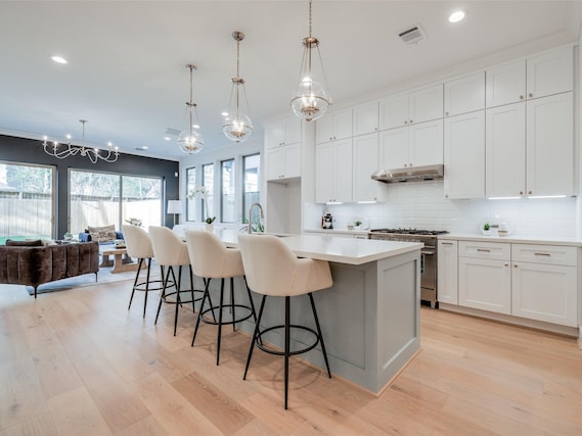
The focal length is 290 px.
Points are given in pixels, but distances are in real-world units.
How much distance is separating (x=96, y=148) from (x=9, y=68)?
3271 mm

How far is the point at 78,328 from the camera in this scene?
2.92m

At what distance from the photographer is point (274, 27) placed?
2.71m

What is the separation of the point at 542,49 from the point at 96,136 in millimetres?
8026

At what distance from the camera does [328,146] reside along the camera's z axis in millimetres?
4647

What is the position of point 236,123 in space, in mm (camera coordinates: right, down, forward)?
(-612, -1091, 3323)

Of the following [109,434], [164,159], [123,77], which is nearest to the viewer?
[109,434]

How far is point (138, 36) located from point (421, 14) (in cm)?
271

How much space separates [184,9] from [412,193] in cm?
338

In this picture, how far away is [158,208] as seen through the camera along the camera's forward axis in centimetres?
878

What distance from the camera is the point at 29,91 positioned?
4314 mm

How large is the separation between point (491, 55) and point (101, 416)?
4.55 m

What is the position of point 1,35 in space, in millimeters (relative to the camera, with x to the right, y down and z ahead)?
(-2853, -1812, 2979)

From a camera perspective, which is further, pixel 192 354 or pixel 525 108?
pixel 525 108

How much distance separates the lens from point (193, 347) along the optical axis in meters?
2.44

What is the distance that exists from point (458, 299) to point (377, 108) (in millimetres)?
2720

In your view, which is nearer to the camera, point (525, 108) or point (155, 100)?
point (525, 108)

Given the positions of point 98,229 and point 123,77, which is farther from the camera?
point 98,229

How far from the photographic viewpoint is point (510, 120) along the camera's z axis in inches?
117

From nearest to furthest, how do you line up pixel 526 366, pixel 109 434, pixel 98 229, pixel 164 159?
pixel 109 434
pixel 526 366
pixel 98 229
pixel 164 159

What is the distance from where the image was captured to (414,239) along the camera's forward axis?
136 inches

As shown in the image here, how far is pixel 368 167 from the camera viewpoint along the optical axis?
415 cm

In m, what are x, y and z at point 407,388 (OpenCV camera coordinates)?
(0.76, 1.10, 1.82)
